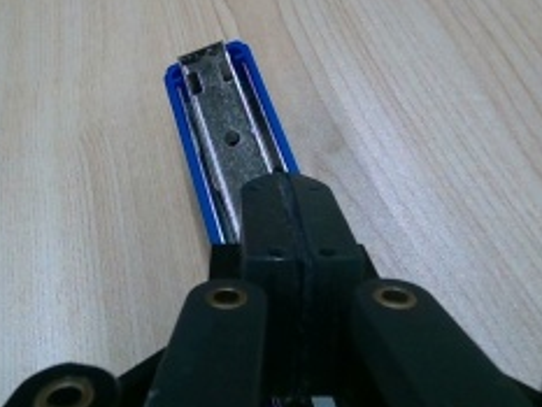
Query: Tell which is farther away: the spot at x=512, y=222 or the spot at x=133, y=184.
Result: the spot at x=133, y=184
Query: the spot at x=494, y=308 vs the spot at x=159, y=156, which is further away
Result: the spot at x=159, y=156
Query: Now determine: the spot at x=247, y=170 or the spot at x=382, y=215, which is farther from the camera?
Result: the spot at x=382, y=215
